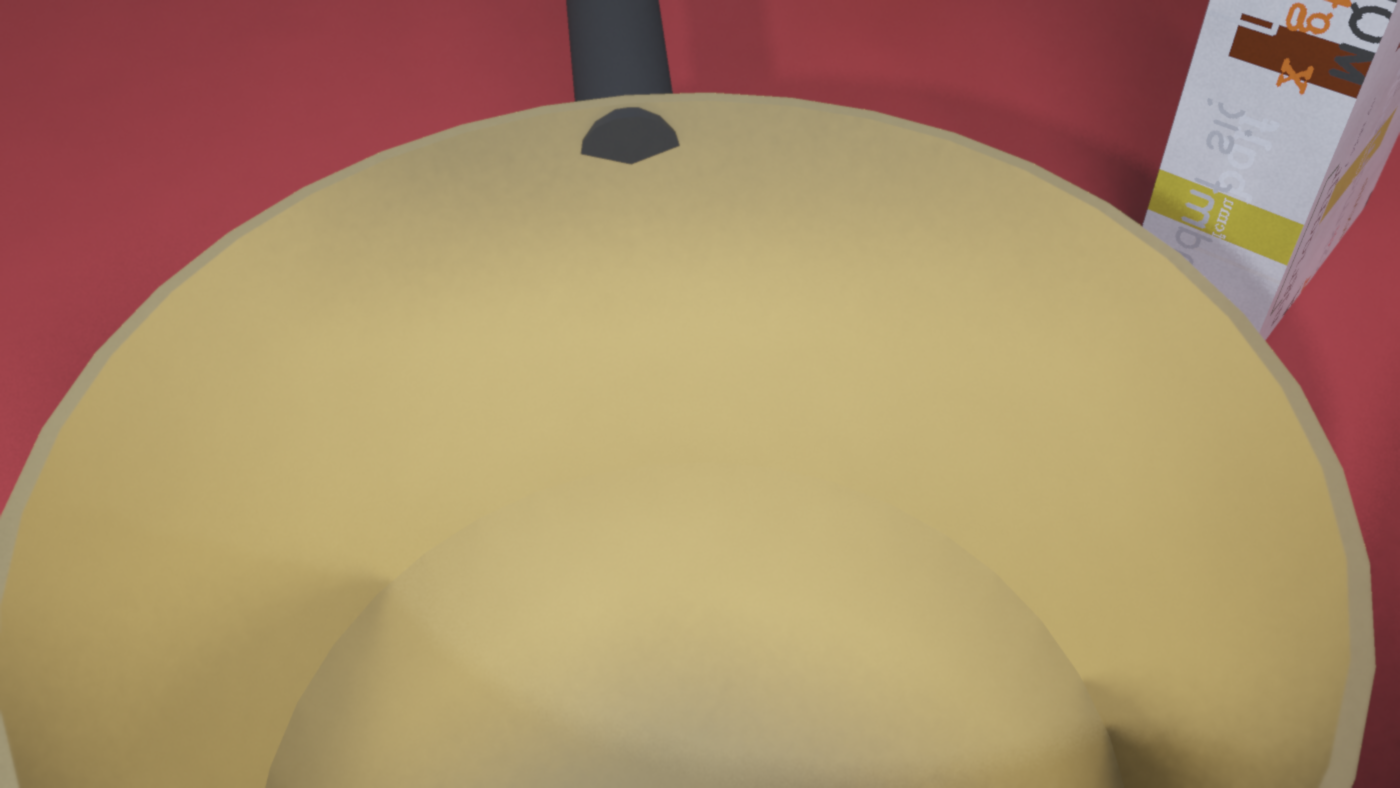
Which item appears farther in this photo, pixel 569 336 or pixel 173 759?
pixel 569 336

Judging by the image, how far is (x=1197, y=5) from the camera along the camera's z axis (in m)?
0.51

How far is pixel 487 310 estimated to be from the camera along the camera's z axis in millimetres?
281

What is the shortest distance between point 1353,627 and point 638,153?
16.4cm

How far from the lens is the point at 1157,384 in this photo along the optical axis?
22.9 cm

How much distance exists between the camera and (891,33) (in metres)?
0.50

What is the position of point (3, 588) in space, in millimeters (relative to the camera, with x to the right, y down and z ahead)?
(-98, 27, 173)

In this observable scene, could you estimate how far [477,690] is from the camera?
286 millimetres

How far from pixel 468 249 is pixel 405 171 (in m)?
0.03

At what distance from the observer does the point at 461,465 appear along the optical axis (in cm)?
30.6

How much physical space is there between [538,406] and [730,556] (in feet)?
0.20

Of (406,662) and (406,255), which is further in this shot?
(406,662)

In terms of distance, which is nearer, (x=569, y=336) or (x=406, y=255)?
(x=406, y=255)

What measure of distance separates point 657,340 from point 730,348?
0.060 feet

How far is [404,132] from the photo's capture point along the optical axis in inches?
17.89

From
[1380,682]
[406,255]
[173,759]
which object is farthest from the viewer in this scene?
[1380,682]

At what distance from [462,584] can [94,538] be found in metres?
0.11

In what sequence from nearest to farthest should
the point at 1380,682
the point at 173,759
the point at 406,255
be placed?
the point at 173,759 < the point at 406,255 < the point at 1380,682

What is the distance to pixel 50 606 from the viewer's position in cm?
18.6

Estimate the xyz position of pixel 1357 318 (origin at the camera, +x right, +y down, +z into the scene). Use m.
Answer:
(0.200, -0.023, 0.374)

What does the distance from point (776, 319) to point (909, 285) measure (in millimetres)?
36

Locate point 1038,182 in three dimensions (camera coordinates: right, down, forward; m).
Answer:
(0.065, -0.041, 0.235)

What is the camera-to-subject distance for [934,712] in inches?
11.00
